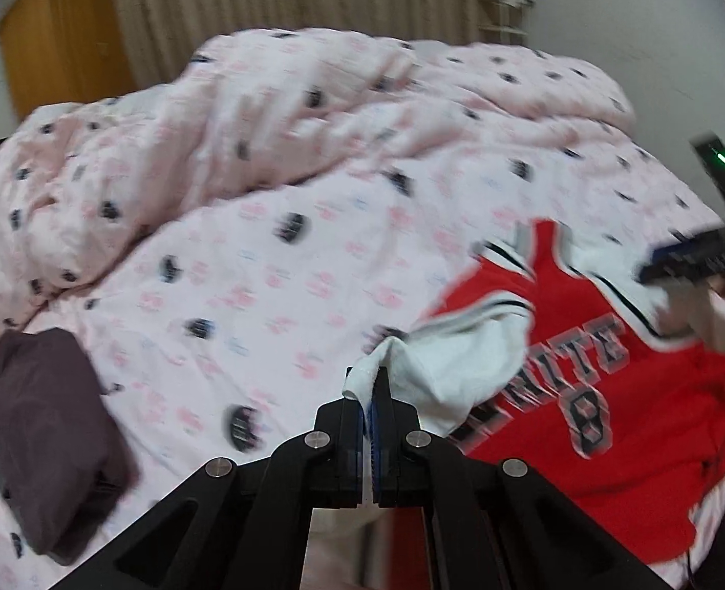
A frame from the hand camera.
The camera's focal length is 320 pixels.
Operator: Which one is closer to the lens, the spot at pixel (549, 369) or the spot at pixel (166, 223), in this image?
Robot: The spot at pixel (549, 369).
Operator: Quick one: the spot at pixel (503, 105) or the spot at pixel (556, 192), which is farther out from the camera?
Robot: The spot at pixel (503, 105).
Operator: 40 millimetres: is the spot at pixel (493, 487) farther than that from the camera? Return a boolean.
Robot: True
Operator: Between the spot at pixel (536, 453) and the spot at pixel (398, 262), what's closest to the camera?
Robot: The spot at pixel (536, 453).
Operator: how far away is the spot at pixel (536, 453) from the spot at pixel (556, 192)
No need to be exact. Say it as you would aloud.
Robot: Three hundred fifteen millimetres.
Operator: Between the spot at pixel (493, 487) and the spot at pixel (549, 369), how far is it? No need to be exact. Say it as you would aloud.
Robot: One hundred sixty-one millimetres.
